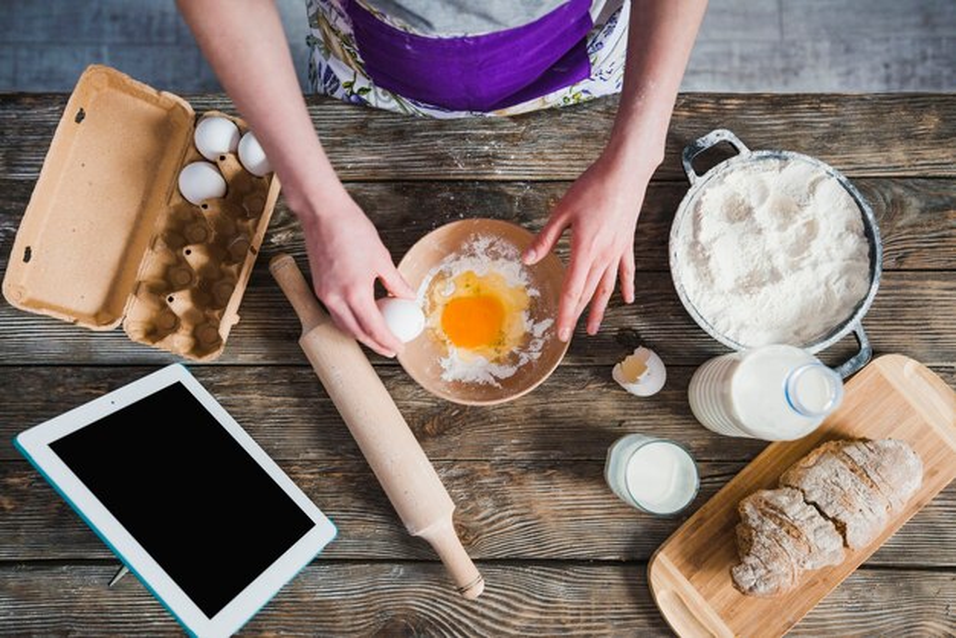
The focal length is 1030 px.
How far does the wooden rolling pin at (379, 429) sit from the bread loaf at (822, 512)? No need to be exact. Answer in a sentence. I'd say 44 centimetres.
Figure out the length of the bread loaf at (822, 512). No need to be exact. Tell me briefly. 22 centimetres end to end.
The wooden rolling pin at (379, 429) width? No need to be exact. Answer in a sentence. I'd put it at 5 centimetres.
How wide must the gripper open to fit around the metal bowl at (776, 156)? No need to be exact. Tell me briefly. 21 centimetres
Can I get the width of the bread loaf at (822, 512)? No need to be exact. Answer in a sentence. That'd be about 10 centimetres.
How much does the wooden rolling pin at (379, 429) measure along its longest side? No need to be exact. Answer in a sentence. It's about 39 centimetres long.
